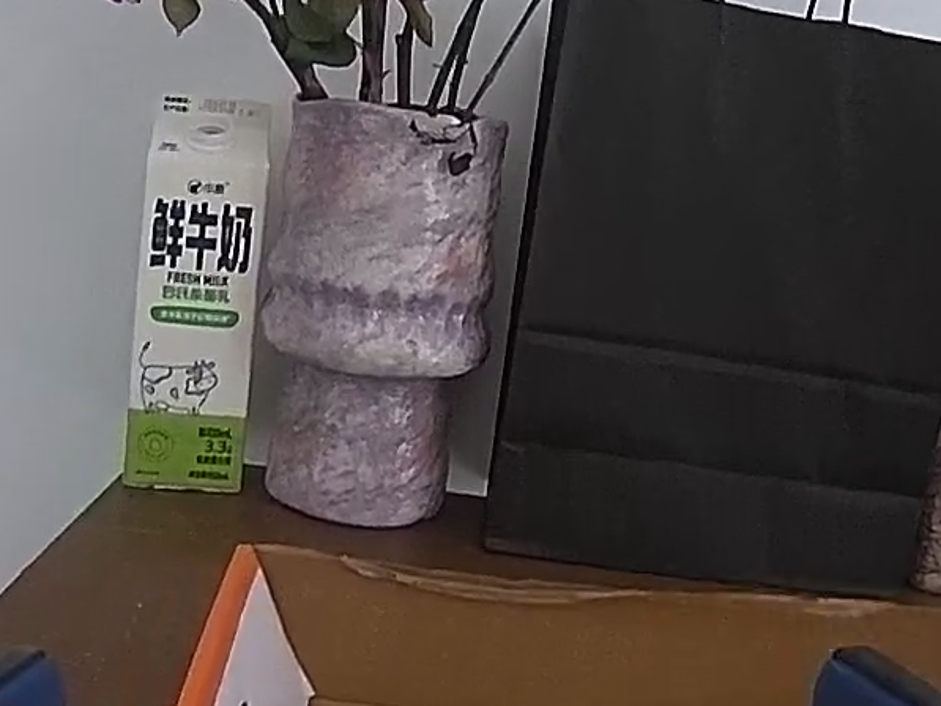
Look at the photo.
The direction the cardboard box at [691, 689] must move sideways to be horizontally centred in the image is left.
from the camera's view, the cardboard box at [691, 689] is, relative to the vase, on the right.
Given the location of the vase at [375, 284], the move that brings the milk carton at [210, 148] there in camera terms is 9.7 centimetres to the right, 8.0 centimetres down and 2.3 centimetres back.
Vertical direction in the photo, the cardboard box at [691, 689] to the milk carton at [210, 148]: up.
